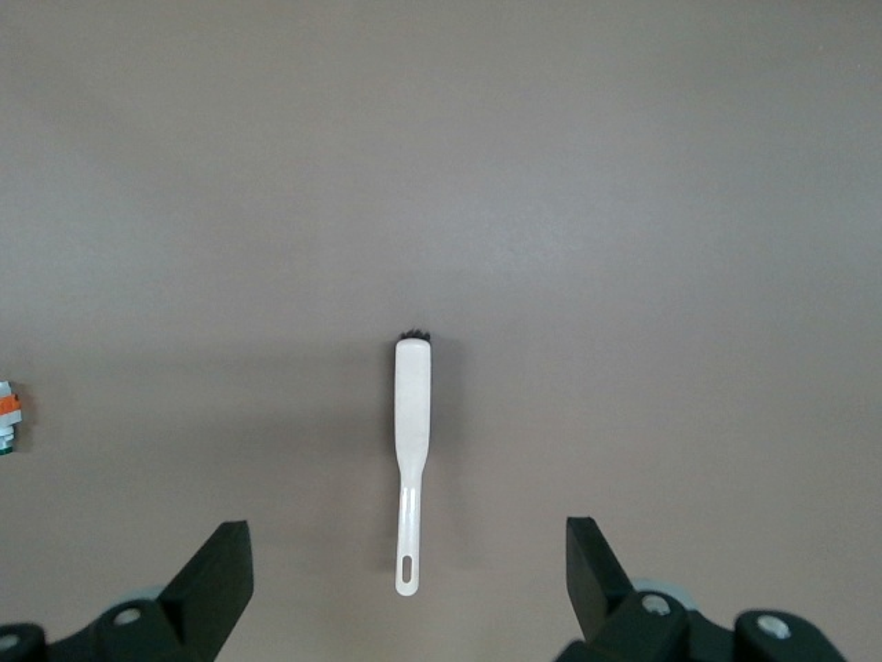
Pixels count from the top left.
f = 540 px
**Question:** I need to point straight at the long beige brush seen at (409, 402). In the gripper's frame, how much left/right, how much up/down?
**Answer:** left: 2.3 cm, down: 6.5 cm

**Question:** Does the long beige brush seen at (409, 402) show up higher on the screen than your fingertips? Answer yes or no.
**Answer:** yes

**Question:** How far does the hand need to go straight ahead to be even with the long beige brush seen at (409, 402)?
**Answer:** 42.2 cm

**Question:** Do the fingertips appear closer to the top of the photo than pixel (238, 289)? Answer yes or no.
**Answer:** no

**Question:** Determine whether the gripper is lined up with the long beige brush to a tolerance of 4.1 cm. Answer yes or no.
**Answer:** no

